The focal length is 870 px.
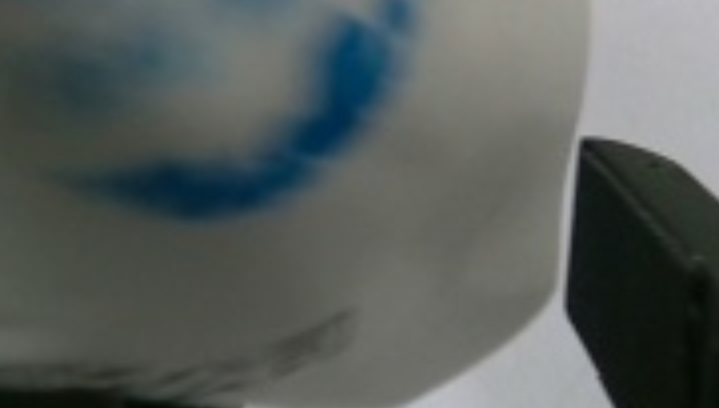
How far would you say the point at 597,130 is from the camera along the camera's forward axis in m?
0.219

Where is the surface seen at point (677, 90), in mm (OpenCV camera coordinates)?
(82, -29, 224)

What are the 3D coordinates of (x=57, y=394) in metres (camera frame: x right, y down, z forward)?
(-0.023, 0.015, 0.067)

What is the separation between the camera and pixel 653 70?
0.230 meters

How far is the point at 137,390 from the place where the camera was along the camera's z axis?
0.071m

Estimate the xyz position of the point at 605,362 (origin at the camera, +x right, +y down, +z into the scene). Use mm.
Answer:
(26, 17, 94)

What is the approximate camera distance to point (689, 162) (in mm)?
208

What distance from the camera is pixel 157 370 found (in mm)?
70

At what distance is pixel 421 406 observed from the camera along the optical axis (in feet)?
0.585

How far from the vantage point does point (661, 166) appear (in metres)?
0.094

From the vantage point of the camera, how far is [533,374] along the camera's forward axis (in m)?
0.179

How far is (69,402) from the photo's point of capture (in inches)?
2.60
